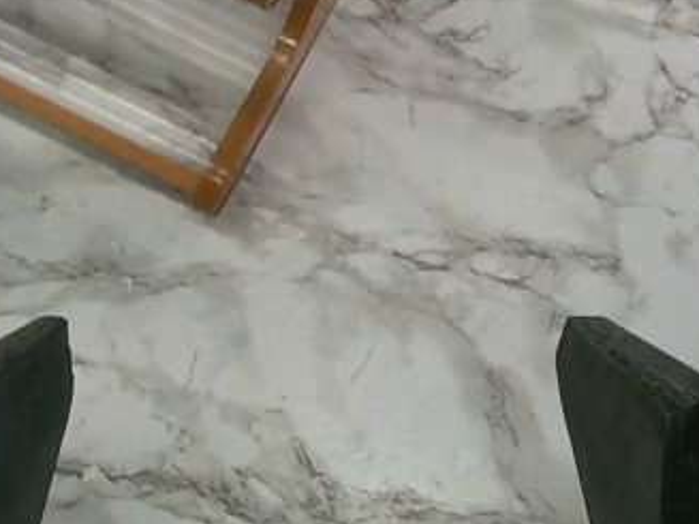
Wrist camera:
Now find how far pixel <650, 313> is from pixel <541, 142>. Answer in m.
0.110m
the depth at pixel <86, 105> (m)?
0.433m
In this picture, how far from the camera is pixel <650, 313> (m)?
0.452m
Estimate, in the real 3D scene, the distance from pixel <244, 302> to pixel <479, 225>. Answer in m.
0.131m
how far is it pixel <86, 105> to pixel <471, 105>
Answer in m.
0.207m
